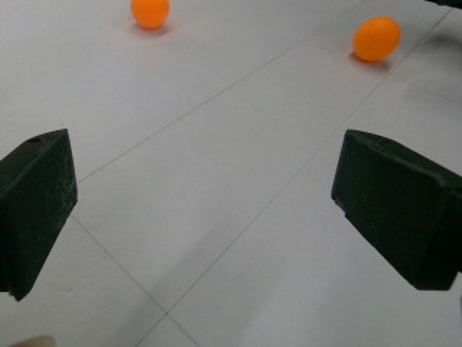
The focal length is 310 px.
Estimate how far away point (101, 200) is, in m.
0.180
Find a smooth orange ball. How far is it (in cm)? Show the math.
Position in the image: (377, 35)
Opposite edges: (362, 24), (389, 52)
Size in pixels = √((389 - 362)² + (52 - 24)²) = 39 px
Real size ≈ 3.7 cm
Distance from the camera = focal length · real size / size in pixels = 310 · 3.7 / 39 = 29.4 cm
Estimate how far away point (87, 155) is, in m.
0.203
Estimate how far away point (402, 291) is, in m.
0.156
